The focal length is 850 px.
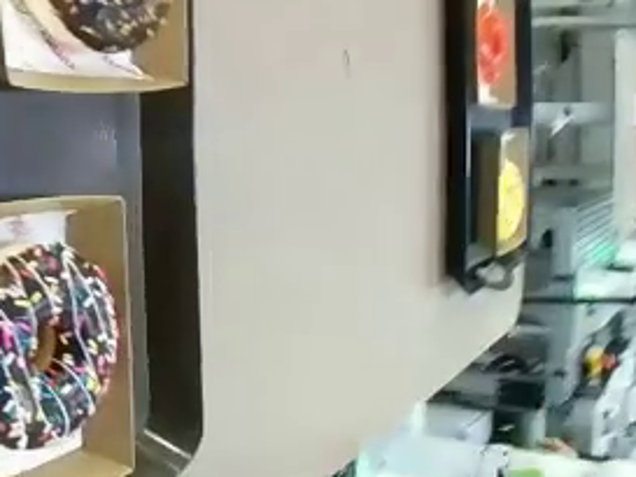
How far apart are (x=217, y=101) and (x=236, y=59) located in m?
0.036

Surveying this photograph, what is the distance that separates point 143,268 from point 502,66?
2.036 feet

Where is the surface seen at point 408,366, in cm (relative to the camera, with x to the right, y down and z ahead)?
(9.3, 13.0, 84.6)

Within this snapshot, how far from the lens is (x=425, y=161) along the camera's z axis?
0.848m

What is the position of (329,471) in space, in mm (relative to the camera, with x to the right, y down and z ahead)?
(11, 200, 705)

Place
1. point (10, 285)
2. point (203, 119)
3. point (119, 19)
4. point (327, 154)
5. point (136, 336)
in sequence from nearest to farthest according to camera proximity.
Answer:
point (10, 285) < point (119, 19) < point (136, 336) < point (203, 119) < point (327, 154)

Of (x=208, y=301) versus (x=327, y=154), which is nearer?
(x=208, y=301)

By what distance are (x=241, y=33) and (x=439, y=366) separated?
505 millimetres

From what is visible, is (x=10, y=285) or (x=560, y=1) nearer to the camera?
(x=10, y=285)

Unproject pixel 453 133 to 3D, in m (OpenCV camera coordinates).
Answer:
(0.146, -0.113, 0.900)

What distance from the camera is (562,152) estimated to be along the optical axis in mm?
3278

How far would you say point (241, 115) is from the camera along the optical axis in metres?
0.558

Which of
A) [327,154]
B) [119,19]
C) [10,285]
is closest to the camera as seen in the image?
[10,285]

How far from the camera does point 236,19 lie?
1.785ft

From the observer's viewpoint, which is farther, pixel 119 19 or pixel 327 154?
pixel 327 154

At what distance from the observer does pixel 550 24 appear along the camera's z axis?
13.687 feet

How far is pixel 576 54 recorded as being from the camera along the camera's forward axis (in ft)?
13.556

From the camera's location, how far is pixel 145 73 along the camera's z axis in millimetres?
441

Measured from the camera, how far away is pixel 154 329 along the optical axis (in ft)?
1.579

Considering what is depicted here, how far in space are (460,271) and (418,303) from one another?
0.082 meters

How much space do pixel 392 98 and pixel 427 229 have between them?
0.526ft

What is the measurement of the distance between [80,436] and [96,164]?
0.471 feet

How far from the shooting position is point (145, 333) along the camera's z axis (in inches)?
18.95
